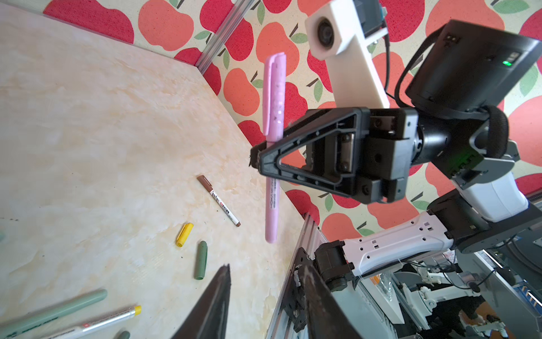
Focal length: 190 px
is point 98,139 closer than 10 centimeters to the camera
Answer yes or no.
no
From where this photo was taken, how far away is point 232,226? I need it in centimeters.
43.0 centimeters
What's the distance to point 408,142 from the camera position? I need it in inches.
5.2 inches
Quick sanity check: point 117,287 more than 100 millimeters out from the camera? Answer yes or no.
yes
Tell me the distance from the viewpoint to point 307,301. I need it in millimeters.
84 millimeters
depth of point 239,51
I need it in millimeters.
748 millimeters
